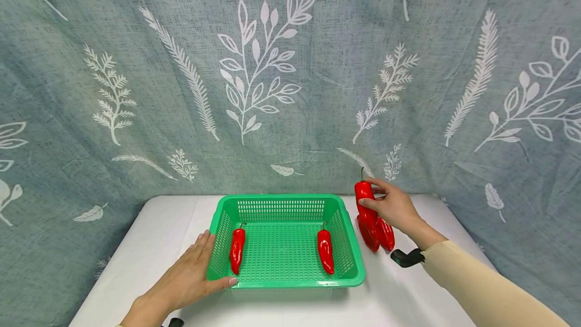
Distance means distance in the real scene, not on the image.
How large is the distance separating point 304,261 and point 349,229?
0.151 meters

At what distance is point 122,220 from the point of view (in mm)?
652

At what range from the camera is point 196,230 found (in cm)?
68.0

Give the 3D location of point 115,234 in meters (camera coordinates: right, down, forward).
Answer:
(-0.479, 0.228, 0.641)

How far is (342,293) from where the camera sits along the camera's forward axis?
0.527 meters

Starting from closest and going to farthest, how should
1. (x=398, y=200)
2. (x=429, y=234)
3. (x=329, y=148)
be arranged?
1. (x=429, y=234)
2. (x=398, y=200)
3. (x=329, y=148)

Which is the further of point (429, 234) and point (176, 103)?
point (176, 103)

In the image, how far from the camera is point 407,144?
0.629 m

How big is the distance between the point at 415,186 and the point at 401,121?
30.6 centimetres

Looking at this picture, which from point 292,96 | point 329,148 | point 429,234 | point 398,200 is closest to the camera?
point 429,234

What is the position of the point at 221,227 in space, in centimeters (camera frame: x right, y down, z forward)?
(-16.3, 18.7, 58.5)

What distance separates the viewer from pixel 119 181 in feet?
2.048

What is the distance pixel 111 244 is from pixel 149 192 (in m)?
0.189

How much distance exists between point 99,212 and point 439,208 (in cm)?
98.8

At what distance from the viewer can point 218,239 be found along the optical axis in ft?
1.830

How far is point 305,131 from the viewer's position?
0.579m

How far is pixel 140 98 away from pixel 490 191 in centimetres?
88.9

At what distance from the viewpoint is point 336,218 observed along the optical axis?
24.22 inches

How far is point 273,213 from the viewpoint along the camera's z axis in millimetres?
680

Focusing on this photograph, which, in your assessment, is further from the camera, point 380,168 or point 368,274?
point 380,168

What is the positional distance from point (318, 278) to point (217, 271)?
244 millimetres

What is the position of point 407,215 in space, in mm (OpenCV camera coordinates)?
(235, 112, 428)

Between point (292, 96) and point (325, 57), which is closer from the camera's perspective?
point (325, 57)
